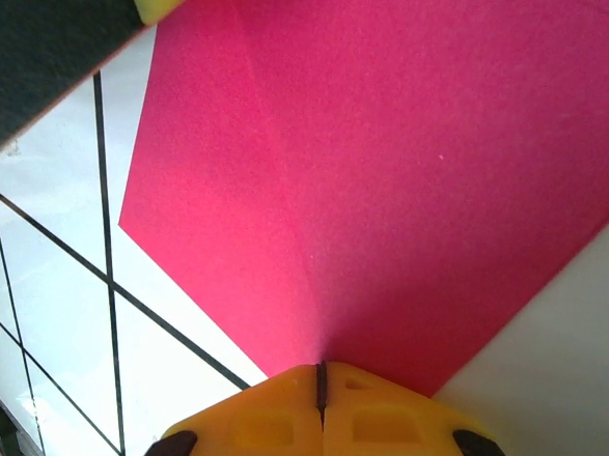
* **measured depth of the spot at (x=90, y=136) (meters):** 0.126
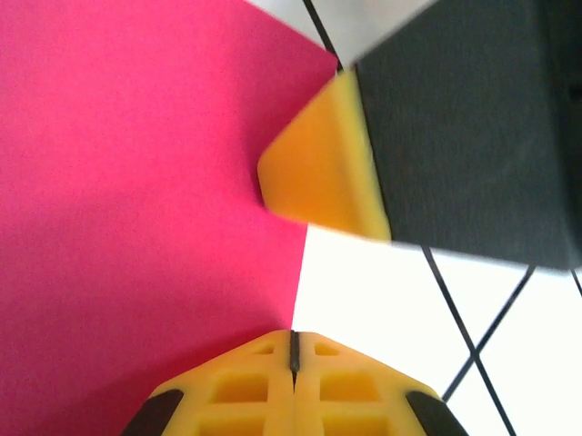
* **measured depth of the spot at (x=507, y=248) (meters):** 0.064
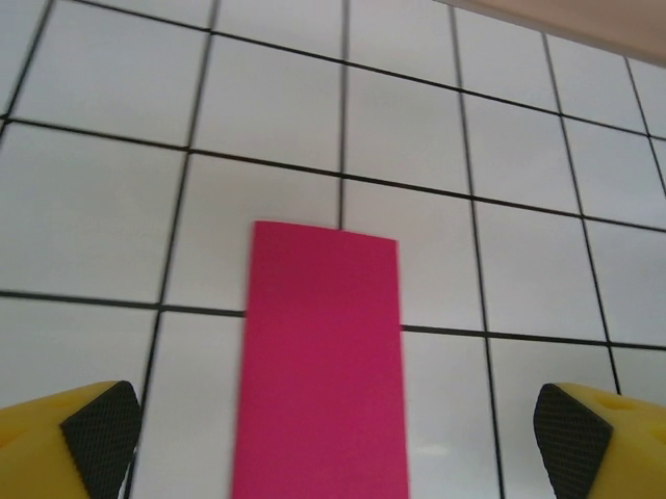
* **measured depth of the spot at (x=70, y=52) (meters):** 0.257
